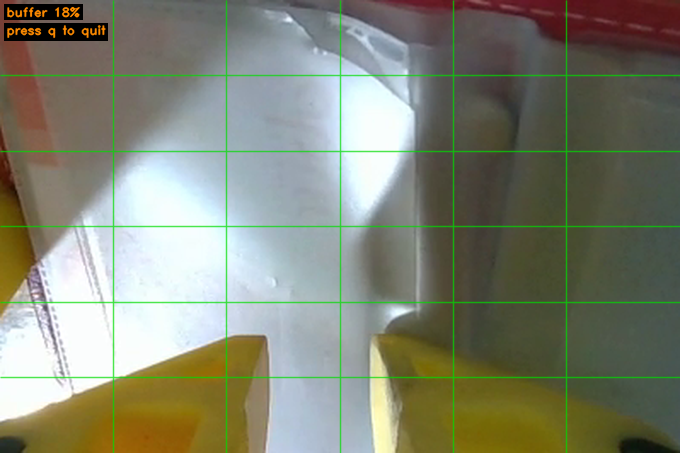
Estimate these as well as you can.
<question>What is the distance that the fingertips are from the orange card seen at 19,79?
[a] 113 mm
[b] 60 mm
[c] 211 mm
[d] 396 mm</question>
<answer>b</answer>
